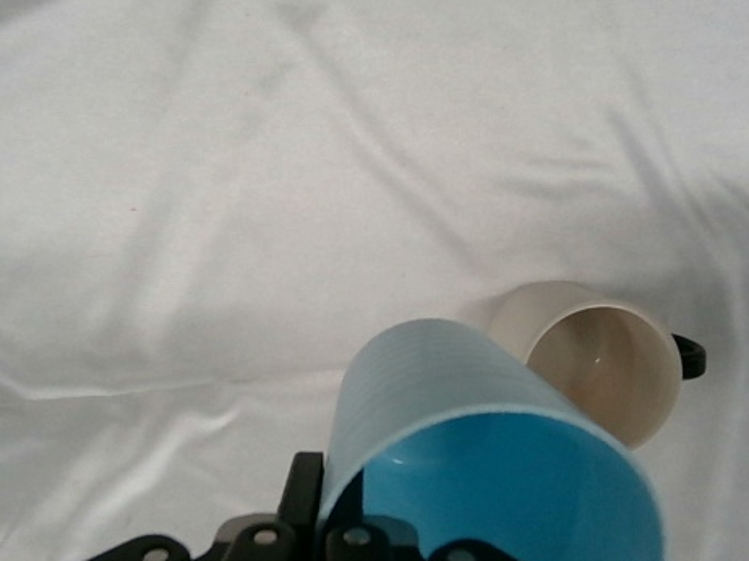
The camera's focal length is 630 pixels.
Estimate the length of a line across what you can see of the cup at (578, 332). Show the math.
Real span ≈ 11.2 cm
Edges: (522, 287), (670, 408)
Apparent span = √((670 - 522)² + (408 - 287)²) = 191 px
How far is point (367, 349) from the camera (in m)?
0.194
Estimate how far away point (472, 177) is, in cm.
41.2
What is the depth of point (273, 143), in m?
0.401
